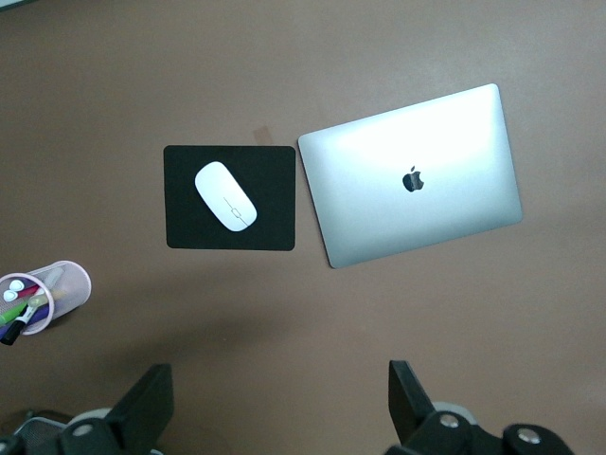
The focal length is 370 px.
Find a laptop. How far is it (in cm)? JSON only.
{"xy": [418, 175], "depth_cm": 55.1}
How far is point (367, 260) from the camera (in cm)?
57.2
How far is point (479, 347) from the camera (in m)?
0.59
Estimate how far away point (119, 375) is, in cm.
62.3
